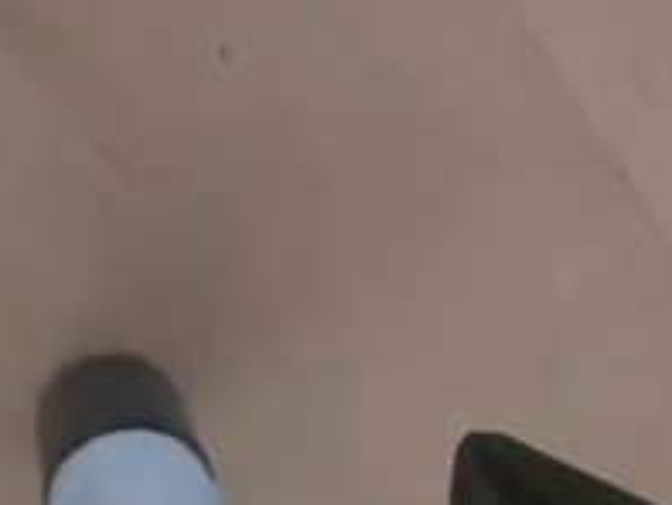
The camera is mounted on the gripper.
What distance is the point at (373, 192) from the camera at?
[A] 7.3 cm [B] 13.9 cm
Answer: B
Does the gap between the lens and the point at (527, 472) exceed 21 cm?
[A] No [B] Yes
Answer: A
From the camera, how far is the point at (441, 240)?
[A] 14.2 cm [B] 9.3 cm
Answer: A
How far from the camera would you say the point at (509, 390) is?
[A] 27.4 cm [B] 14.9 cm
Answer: B
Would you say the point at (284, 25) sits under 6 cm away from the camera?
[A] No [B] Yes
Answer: A
